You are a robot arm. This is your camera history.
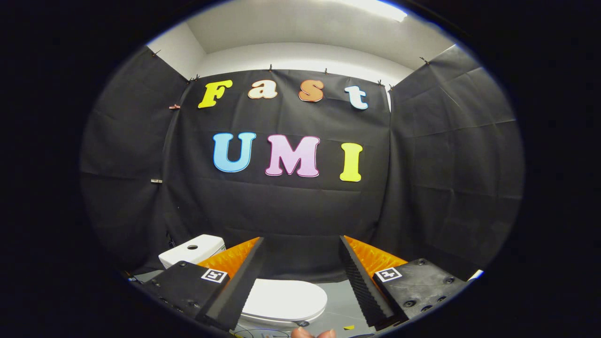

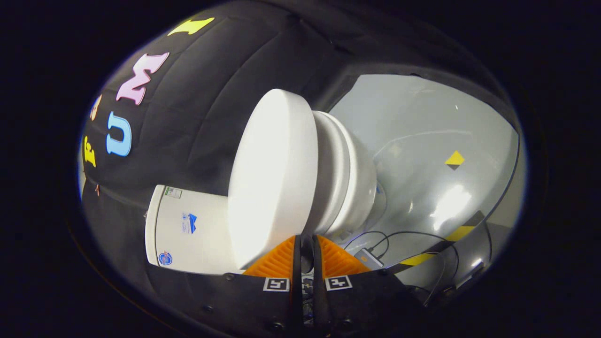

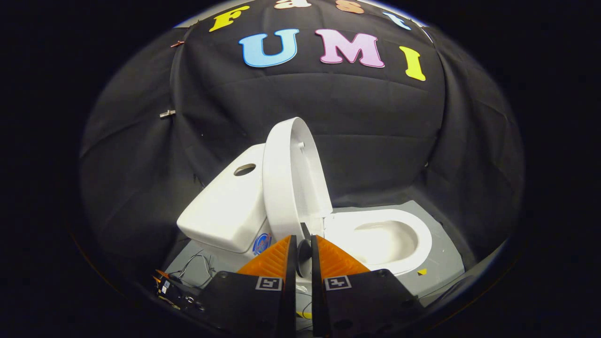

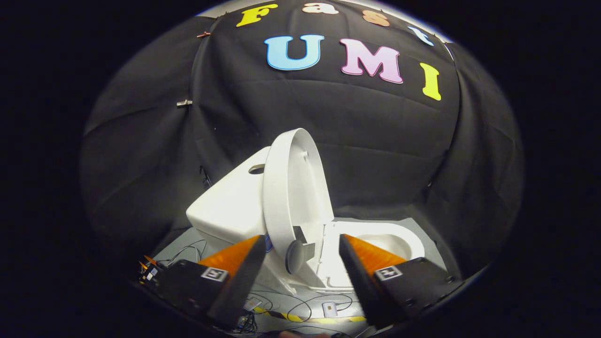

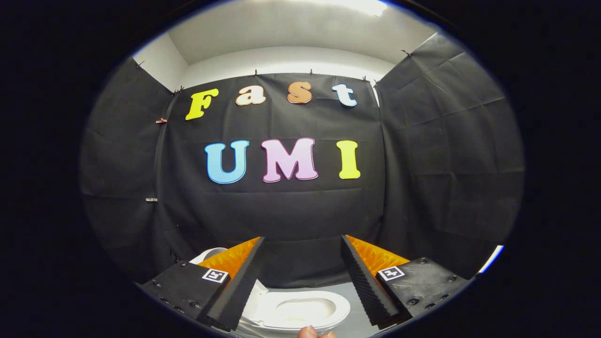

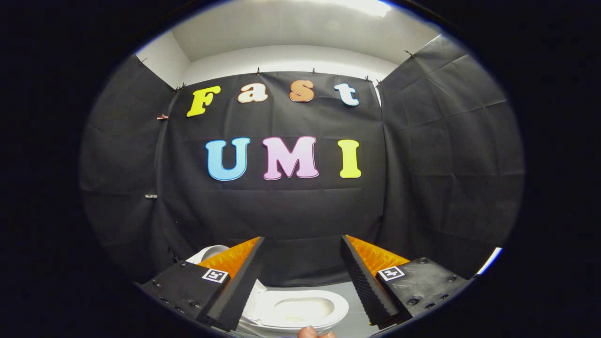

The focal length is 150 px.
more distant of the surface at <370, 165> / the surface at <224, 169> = the surface at <370, 165>
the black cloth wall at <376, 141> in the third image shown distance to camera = 82 cm
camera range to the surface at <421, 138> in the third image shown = 77 cm
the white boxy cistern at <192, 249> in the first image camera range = 42 cm
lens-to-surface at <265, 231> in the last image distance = 90 cm
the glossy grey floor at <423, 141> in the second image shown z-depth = 31 cm
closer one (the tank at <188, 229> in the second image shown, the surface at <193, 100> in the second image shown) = the tank at <188, 229> in the second image shown
